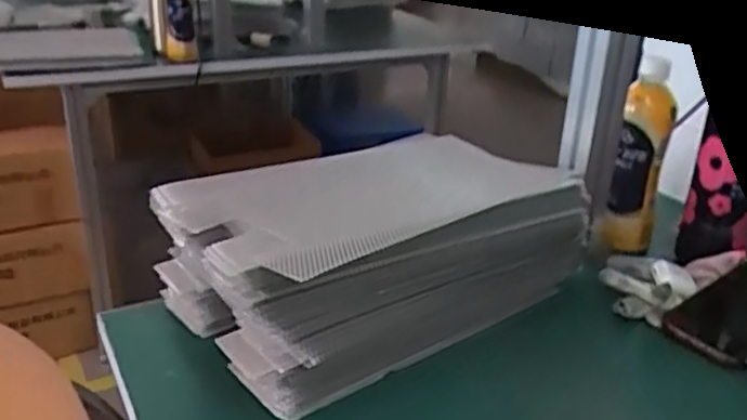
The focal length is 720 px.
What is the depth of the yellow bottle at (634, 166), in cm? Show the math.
Opposite edges: (661, 57), (621, 253)
Real size ≈ 22.3 cm
Size in pixels = √((661 − 621)² + (253 − 57)²) = 200 px
Depth = focal length × real size / size in pixels = 720 × 22.3 / 200 = 80.3 cm
